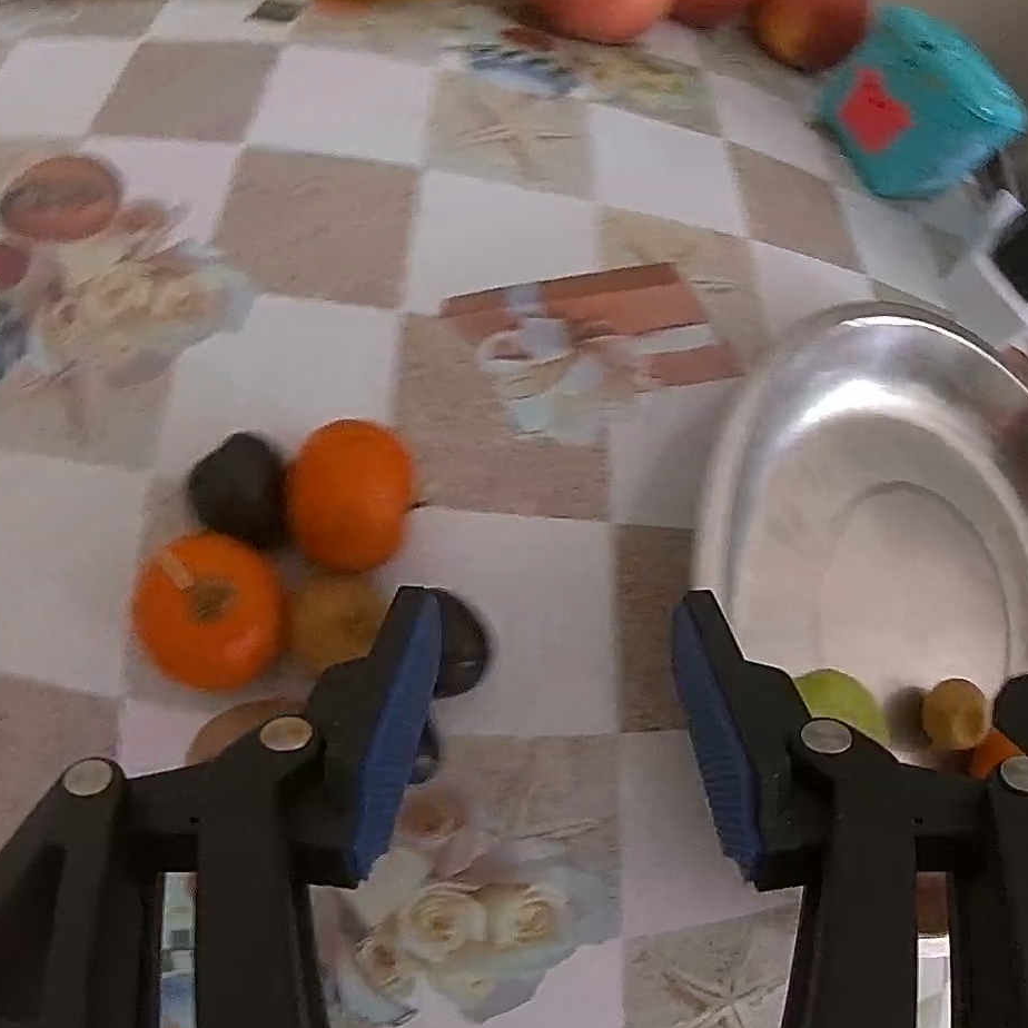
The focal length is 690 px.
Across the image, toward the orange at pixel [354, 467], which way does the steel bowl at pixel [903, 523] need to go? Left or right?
Left.
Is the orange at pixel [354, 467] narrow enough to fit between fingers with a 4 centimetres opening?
Yep.
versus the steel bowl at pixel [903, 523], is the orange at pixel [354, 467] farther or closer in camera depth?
Closer.
